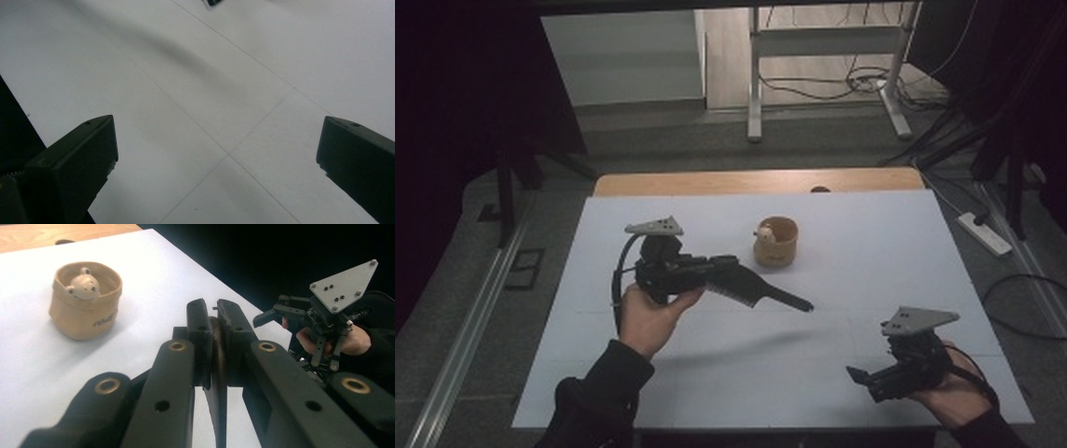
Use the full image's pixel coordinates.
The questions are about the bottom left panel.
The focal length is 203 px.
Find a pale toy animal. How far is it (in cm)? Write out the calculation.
Pixel: (84, 285)
Edges: (82, 274), (82, 299)
Size in the image = 299 - 274 = 25 px
Physical size ~ 2.7 cm
Distance from the camera = focal length * physical size / size in the image = 203 * 2.7 / 25 = 21.9 cm
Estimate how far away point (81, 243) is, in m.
0.406
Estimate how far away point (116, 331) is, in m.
0.316
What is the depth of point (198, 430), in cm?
27.3
